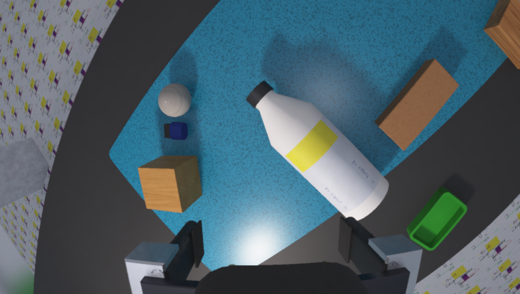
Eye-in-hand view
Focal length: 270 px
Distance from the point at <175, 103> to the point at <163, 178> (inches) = 3.7 inches
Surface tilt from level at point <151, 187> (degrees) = 0°
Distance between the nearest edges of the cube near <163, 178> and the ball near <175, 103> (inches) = 2.3 inches
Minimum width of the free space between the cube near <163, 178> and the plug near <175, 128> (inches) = 1.0 inches
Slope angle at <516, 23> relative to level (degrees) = 0°
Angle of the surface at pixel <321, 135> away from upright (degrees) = 53°
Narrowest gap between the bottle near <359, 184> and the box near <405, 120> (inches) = 1.3 inches
